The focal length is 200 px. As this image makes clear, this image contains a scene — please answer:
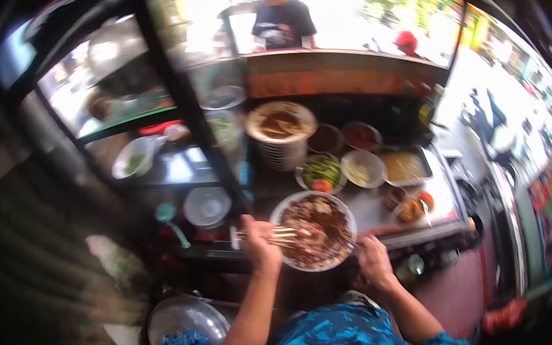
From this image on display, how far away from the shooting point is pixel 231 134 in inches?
19.20

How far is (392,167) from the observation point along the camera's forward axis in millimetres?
646

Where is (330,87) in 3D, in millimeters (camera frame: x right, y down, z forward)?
(206, -317, 688)

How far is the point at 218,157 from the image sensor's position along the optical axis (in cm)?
41.0

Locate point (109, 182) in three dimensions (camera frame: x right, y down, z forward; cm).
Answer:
(-50.4, 3.1, 45.5)

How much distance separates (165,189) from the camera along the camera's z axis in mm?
642

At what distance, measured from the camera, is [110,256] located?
1.477 feet

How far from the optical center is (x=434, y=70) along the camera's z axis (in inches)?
20.27

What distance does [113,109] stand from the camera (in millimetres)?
358

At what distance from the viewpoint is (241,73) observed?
618mm

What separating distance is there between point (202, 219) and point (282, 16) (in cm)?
125.4

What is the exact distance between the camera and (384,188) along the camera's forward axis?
65.5cm

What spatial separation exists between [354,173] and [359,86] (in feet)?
1.075

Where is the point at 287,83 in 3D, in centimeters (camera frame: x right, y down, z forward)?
(4.2, -32.2, 67.6)
